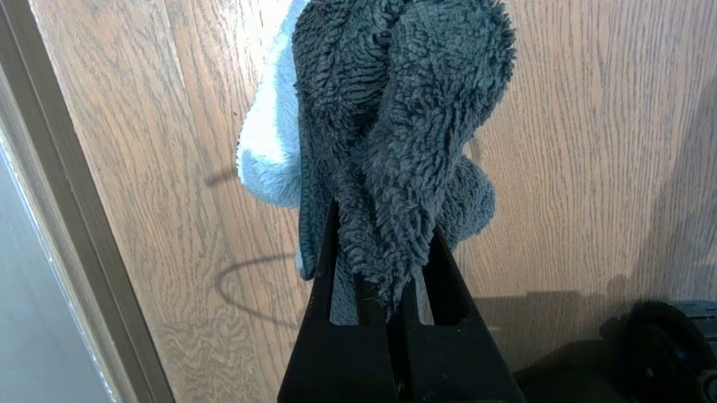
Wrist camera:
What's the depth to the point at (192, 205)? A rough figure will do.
19 inches.
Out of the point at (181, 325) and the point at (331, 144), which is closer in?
The point at (331, 144).
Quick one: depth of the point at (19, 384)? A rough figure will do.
15 inches.
